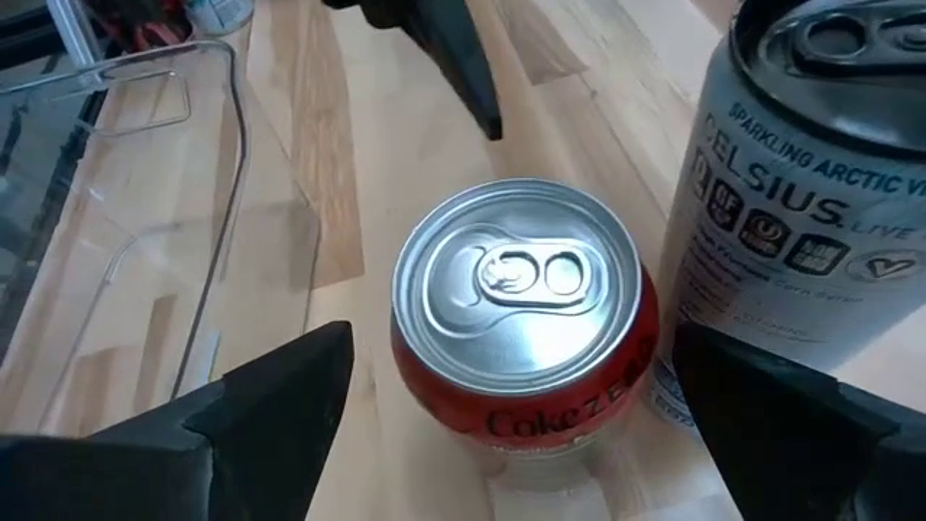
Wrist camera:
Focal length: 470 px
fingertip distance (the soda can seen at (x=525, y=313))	0.6in
